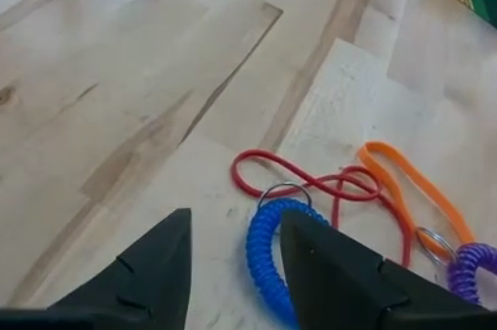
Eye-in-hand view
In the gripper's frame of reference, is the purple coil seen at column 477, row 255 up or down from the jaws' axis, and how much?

Down: 53 mm.

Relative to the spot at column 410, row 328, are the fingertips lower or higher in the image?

Higher.

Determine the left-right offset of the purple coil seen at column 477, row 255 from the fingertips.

Right: 116 mm.

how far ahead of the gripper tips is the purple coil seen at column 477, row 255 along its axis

62 mm.

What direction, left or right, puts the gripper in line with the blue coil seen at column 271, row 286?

Right.

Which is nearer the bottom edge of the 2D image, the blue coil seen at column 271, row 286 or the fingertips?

The blue coil seen at column 271, row 286.

